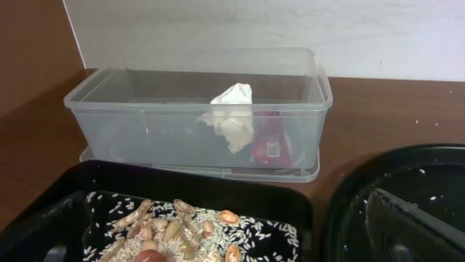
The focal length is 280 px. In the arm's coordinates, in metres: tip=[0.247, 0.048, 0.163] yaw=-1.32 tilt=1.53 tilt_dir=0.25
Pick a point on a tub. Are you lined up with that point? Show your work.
Tub: at (151, 122)
Where the gripper would land if it went straight down: below the image
Offset right in the image ≈ -0.088 m
Offset up in the image ≈ 0.190 m
Image right, in the arm's axes = (cos(yaw), sin(yaw)) = (cos(-1.32), sin(-1.32)) = (0.248, -0.969)
Image up, in the arm's axes = (-sin(yaw), cos(yaw)) = (0.969, 0.248)
Move = offset right * image right + offset up * image up = -0.088 * (0.248, -0.969) + 0.190 * (0.969, 0.248) = (0.162, 0.132) m
New position = tip + move = (0.247, 0.048) + (0.162, 0.132) = (0.409, 0.180) m
Length of the move = sqrt(0.162^2 + 0.132^2) = 0.209 m
Lined up (within 0.02 m)? 0.209 >= 0.02, so no
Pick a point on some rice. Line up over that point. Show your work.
Rice: at (219, 232)
Where the gripper would land if it went straight down: below the image
Offset right in the image ≈ -0.019 m
Offset up in the image ≈ 0.123 m
Image right, in the arm's axes = (cos(yaw), sin(yaw)) = (cos(-1.32), sin(-1.32)) = (0.248, -0.969)
Image up, in the arm's axes = (-sin(yaw), cos(yaw)) = (0.969, 0.248)
Move = offset right * image right + offset up * image up = -0.019 * (0.248, -0.969) + 0.123 * (0.969, 0.248) = (0.114, 0.049) m
New position = tip + move = (0.247, 0.048) + (0.114, 0.049) = (0.361, 0.097) m
Length of the move = sqrt(0.114^2 + 0.049^2) = 0.124 m
Lined up before moving (within 0.02 m)? 0.124 >= 0.02, so no
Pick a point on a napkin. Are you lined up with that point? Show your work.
Napkin: at (231, 113)
Where the gripper would land if it went straight down: below the image
Offset right in the image ≈ -0.002 m
Offset up in the image ≈ 0.191 m
Image right, in the arm's axes = (cos(yaw), sin(yaw)) = (cos(-1.32), sin(-1.32)) = (0.248, -0.969)
Image up, in the arm's axes = (-sin(yaw), cos(yaw)) = (0.969, 0.248)
Move = offset right * image right + offset up * image up = -0.002 * (0.248, -0.969) + 0.191 * (0.969, 0.248) = (0.185, 0.049) m
New position = tip + move = (0.247, 0.048) + (0.185, 0.049) = (0.432, 0.097) m
Length of the move = sqrt(0.185^2 + 0.049^2) = 0.191 m
Lined up (within 0.02 m)? 0.191 >= 0.02, so no
